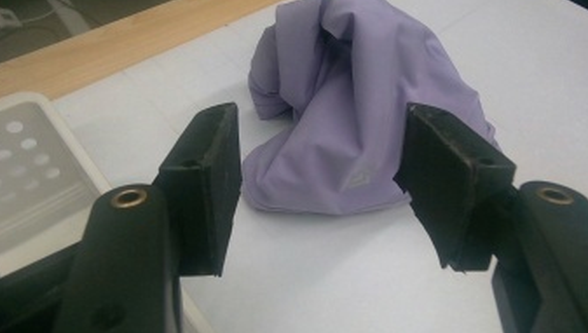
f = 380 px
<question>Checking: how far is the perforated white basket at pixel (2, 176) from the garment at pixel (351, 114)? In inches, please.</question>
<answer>9.0 inches</answer>
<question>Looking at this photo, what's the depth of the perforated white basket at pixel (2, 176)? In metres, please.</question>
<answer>0.246 metres</answer>
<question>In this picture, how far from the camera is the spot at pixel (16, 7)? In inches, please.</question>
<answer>55.1 inches</answer>
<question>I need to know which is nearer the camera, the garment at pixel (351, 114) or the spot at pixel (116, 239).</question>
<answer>the spot at pixel (116, 239)</answer>
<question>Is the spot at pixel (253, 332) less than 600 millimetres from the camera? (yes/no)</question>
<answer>yes</answer>
